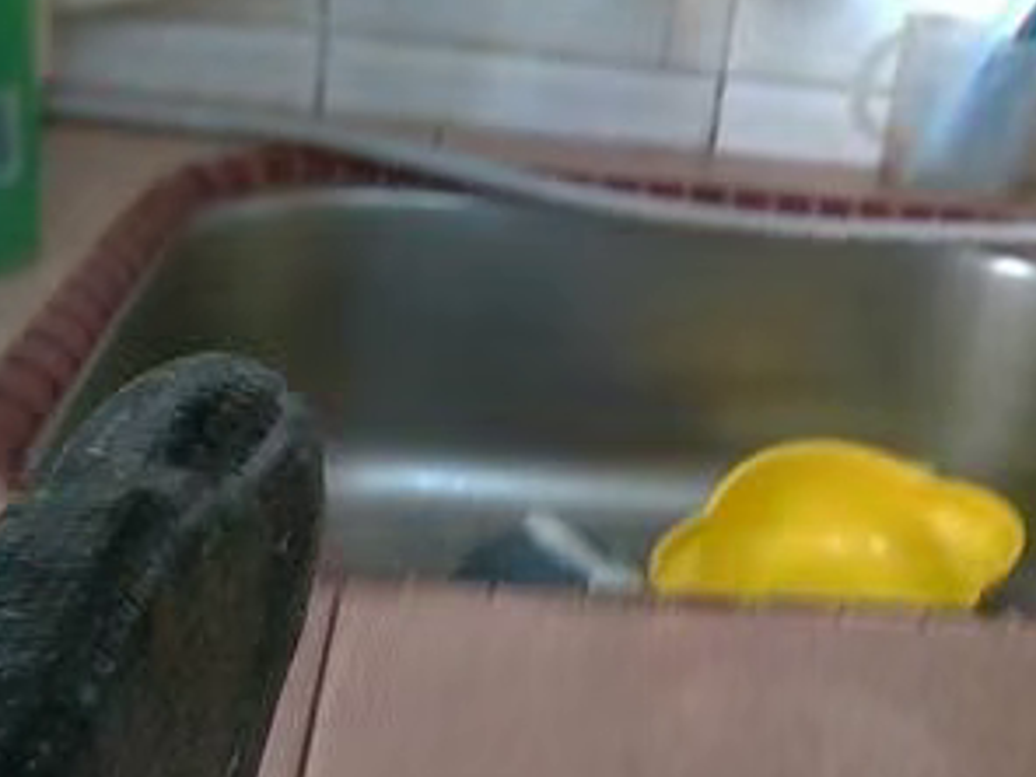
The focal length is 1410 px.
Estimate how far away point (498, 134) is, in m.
0.682
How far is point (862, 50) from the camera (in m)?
0.698
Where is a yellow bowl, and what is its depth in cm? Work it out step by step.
Location: (820, 519)
Opposite edges: (697, 514), (1022, 532)
Size in the image = √((1022 - 697)² + (532 - 514)²) = 325 px
Physical size ≈ 12.9 cm
Depth = focal length × physical size / size in the image = 1410 × 12.9 / 325 = 56.0 cm
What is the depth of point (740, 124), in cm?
70.5
